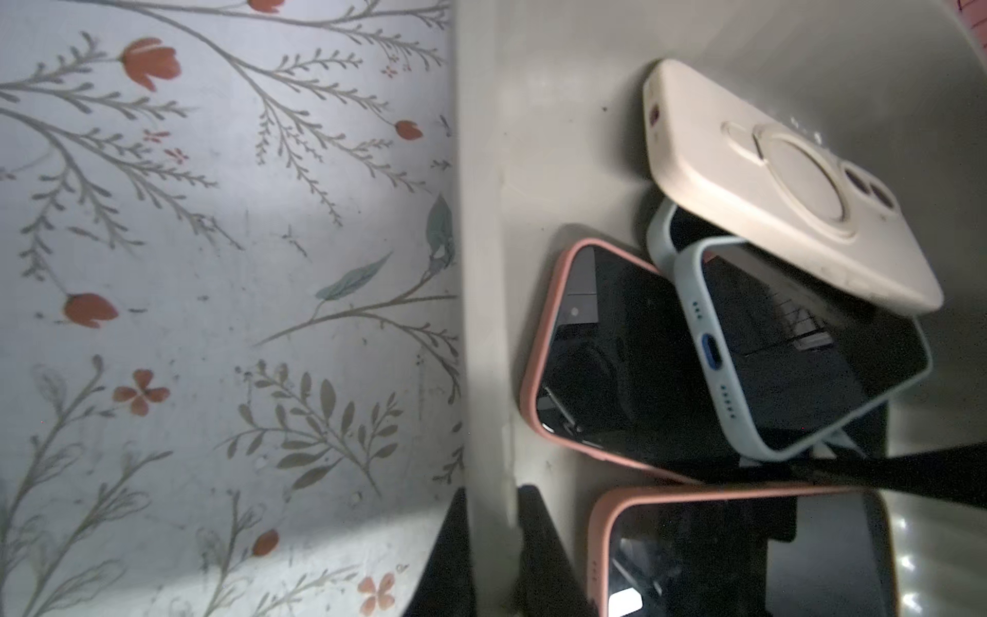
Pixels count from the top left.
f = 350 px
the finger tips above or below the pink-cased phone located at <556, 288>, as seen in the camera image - below
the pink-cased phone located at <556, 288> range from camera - 5 in
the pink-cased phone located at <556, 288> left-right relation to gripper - right
